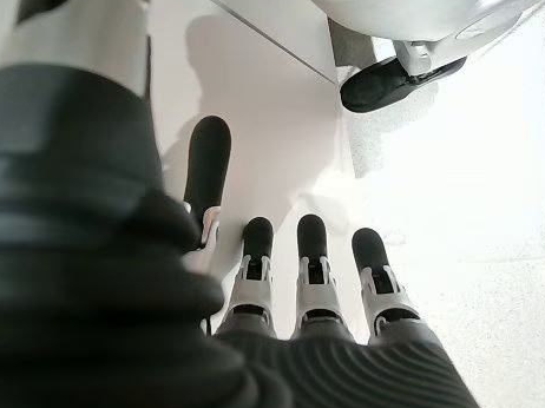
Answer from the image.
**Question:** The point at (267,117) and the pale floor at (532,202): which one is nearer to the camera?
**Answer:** The point at (267,117).

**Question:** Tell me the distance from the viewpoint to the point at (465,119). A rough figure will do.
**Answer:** Roughly 54 cm.

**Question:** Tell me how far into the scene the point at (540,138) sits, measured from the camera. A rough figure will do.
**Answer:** Roughly 51 cm.

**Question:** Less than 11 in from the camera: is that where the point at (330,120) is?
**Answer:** No.

